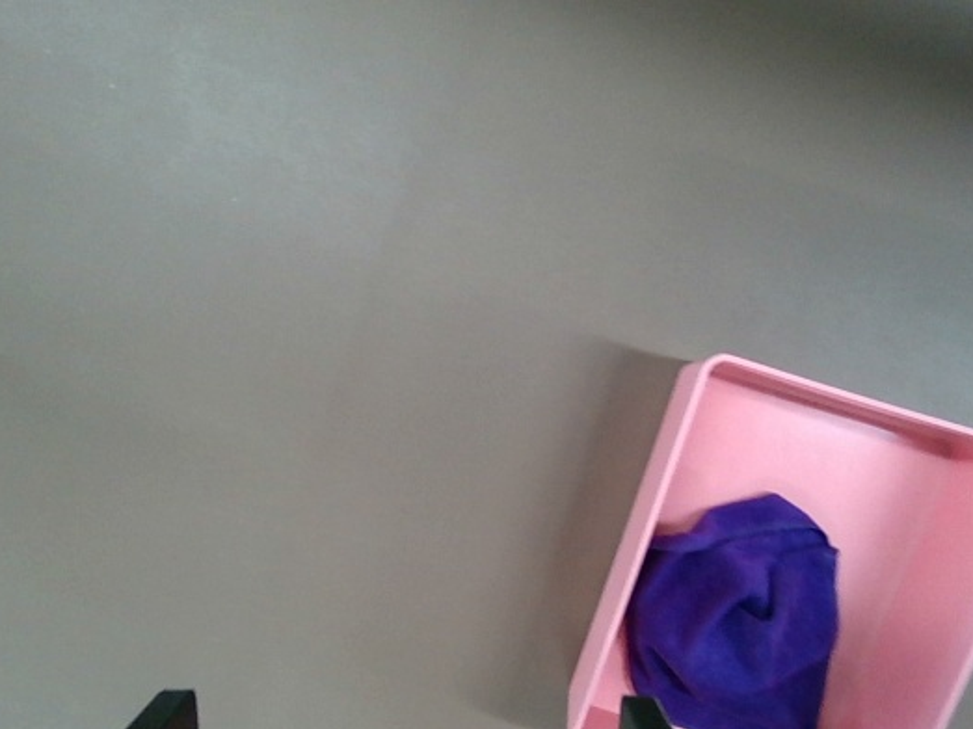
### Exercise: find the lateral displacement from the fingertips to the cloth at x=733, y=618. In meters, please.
0.222 m to the right to line up with the cloth.

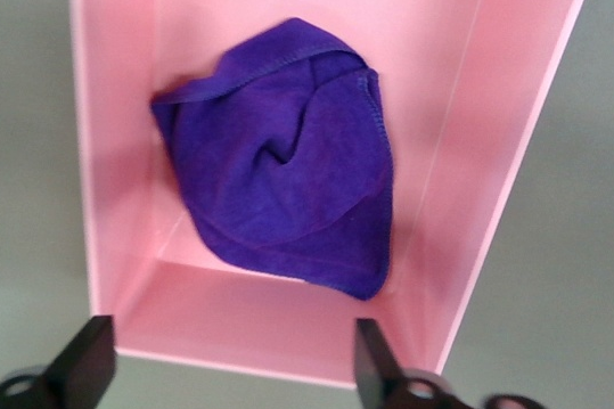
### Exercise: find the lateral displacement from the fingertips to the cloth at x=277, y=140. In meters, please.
0.018 m to the right to line up with the cloth.

